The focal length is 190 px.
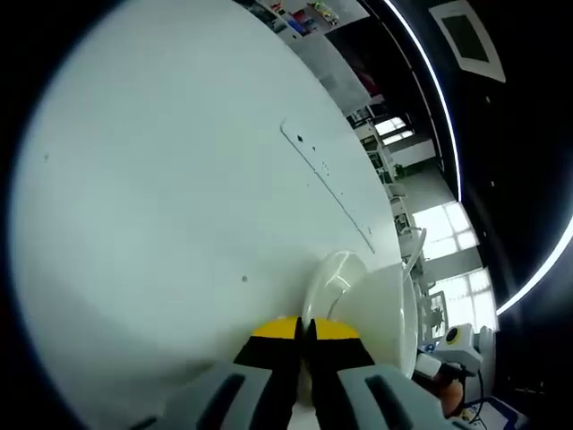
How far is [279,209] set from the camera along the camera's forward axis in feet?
0.517

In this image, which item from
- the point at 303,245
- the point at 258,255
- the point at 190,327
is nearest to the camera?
the point at 190,327

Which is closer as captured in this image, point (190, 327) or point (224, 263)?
point (190, 327)

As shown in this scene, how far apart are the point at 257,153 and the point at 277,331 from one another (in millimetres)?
138

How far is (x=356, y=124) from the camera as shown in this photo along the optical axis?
452.6 centimetres

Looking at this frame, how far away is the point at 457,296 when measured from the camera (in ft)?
9.786

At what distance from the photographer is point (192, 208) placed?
9.4 cm

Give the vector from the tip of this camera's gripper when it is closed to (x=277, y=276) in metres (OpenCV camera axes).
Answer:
(-0.014, -0.019, 0.009)

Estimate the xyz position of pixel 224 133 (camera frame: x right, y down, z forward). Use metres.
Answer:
(-0.059, -0.077, 0.125)

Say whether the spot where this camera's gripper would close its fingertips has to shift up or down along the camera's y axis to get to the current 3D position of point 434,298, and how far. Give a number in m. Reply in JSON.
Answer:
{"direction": "down", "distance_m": 0.553}

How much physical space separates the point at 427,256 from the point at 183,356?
531.5 cm

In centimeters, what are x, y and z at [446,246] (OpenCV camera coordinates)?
(380.3, 36.8, 386.7)

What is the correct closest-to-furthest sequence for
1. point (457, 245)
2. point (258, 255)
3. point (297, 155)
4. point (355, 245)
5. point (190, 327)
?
point (190, 327), point (258, 255), point (297, 155), point (355, 245), point (457, 245)

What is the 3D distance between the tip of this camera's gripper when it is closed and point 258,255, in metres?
0.043

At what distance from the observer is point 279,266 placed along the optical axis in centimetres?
13.8

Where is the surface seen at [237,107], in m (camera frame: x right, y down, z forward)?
(-0.060, -0.120, 0.145)

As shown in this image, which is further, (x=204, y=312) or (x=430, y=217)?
(x=430, y=217)

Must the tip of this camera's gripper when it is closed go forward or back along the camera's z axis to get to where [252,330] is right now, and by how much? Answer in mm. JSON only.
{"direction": "back", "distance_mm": 22}

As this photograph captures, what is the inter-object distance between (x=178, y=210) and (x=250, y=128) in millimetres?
110

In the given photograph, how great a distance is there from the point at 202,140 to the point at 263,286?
109mm

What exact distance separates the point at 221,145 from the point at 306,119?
21.1 centimetres

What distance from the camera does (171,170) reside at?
0.085 metres

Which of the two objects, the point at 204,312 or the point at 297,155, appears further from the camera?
the point at 297,155

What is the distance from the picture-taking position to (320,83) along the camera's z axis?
0.530 m

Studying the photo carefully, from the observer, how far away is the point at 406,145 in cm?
483.2

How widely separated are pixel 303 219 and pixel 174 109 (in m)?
0.150

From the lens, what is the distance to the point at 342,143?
42.2cm
